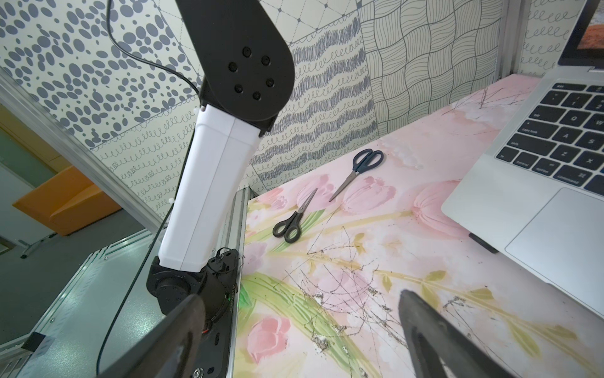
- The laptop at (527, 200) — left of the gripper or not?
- No.
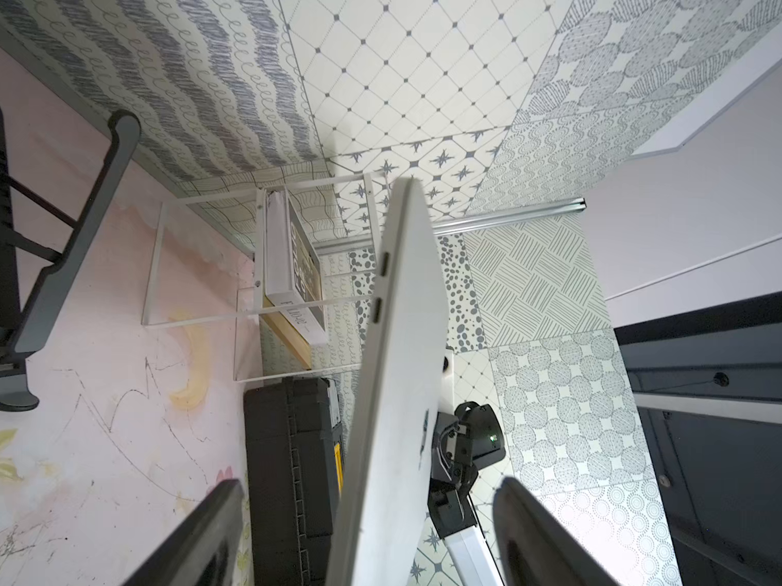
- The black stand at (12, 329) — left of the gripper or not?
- Yes.
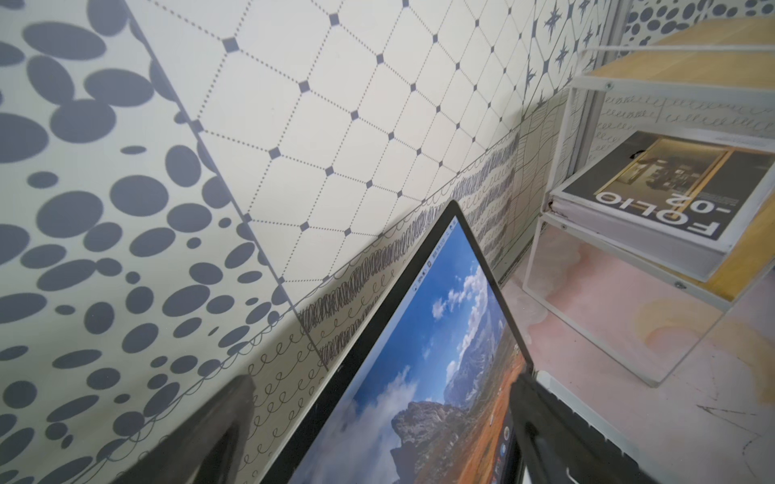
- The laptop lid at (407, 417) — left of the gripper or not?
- No.
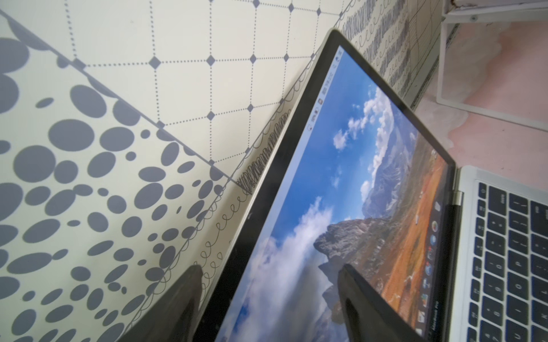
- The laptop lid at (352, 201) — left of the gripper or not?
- No.
